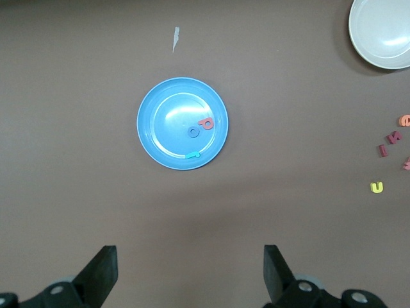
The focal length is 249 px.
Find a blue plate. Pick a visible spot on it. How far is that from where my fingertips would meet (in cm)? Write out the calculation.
Where the fingertips would meet: at (191, 250), depth ≈ 16.4 cm
Blue plate: at (168, 119), depth ≈ 55.0 cm
Forward = object depth - fingertip depth = 55.0 - 16.4 = 38.6 cm
Right of the fingertips ≈ -7.4 cm
Down from the fingertips ≈ -14.4 cm
Total distance = √(forward² + right² + down²) = √(38.6² + (-7.4)² + (-14.4)²) = 41.9 cm
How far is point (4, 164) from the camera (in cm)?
57.3
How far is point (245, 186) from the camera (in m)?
0.570
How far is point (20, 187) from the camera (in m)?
0.578
